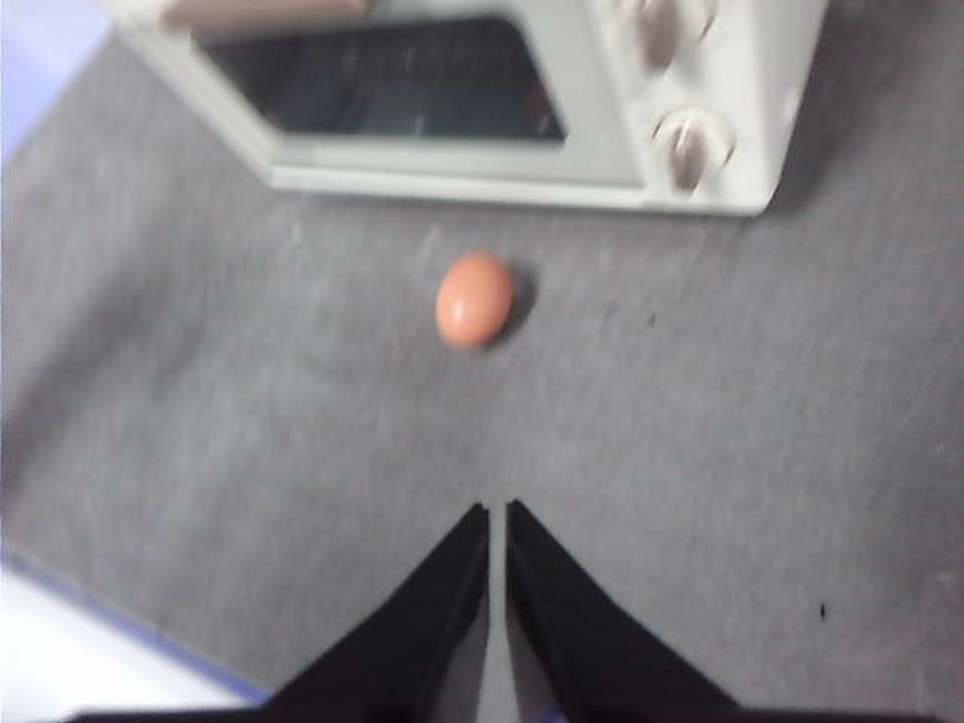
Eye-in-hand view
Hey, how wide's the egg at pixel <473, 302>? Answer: 0.042 m
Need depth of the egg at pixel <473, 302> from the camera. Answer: 0.381 m
